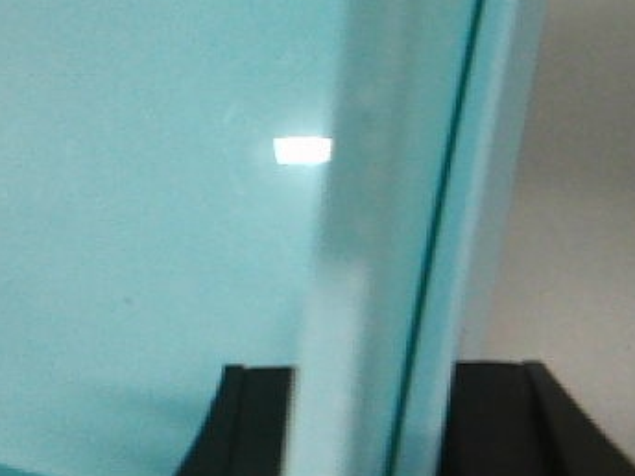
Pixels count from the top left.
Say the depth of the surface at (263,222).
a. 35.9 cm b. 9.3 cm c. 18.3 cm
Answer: c
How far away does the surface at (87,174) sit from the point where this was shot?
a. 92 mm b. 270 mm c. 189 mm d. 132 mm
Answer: c
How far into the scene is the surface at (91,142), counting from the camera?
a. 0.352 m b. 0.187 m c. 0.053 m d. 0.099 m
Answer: b
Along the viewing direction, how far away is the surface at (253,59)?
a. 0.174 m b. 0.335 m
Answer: a
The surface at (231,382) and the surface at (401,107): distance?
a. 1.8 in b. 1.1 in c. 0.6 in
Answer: a
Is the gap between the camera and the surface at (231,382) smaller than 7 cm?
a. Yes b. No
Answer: b
